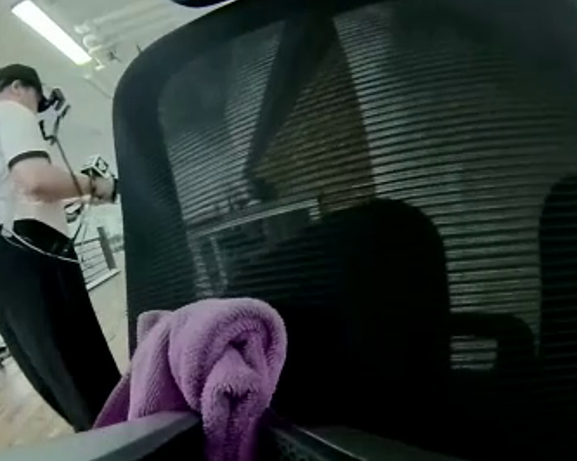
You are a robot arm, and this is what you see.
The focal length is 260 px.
depth to the purple cloth near (x=208, y=371): 85 mm
